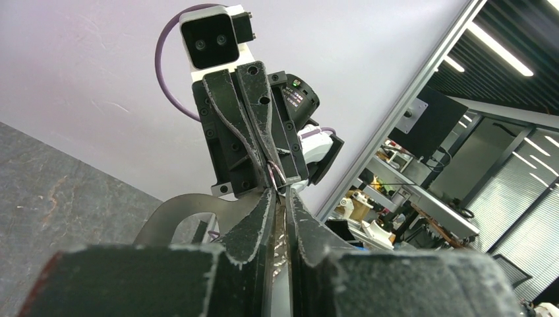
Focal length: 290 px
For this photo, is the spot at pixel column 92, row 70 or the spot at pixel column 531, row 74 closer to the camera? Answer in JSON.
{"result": "spot at pixel column 92, row 70"}
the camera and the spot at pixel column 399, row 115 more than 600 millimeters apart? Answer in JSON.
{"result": true}
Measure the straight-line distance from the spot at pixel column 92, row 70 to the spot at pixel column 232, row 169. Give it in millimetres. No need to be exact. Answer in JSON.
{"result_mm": 735}
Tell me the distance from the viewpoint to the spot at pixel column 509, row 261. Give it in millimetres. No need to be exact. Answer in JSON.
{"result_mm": 3346}
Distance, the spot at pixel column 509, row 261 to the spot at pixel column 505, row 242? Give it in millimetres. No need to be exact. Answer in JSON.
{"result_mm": 385}
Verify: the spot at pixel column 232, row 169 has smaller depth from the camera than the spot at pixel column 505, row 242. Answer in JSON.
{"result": true}
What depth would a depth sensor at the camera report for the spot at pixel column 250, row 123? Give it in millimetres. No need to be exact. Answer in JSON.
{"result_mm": 193}
